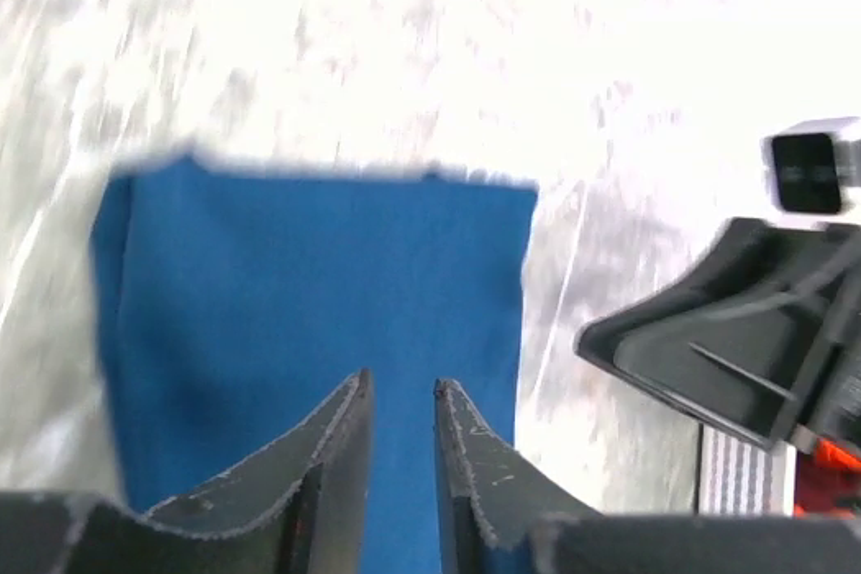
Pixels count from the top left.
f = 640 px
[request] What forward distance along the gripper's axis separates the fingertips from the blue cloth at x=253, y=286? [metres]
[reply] 0.084 m
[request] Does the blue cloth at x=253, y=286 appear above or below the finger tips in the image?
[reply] above
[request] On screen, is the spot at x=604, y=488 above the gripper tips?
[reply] no
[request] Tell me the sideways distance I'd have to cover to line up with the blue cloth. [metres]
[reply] 0.062 m left
